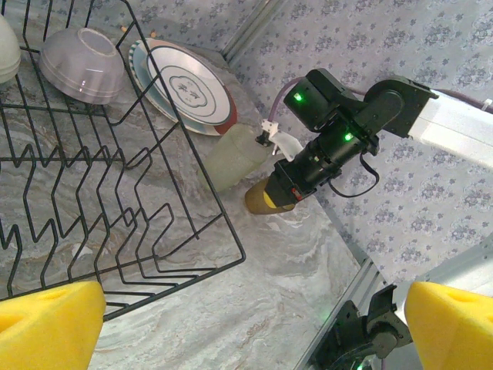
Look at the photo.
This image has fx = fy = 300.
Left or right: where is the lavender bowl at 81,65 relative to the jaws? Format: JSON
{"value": "left"}

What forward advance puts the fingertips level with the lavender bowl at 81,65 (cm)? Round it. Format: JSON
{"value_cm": 36}

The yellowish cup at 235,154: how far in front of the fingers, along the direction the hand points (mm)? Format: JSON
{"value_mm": 382}

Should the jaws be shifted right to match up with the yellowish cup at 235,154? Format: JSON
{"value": false}

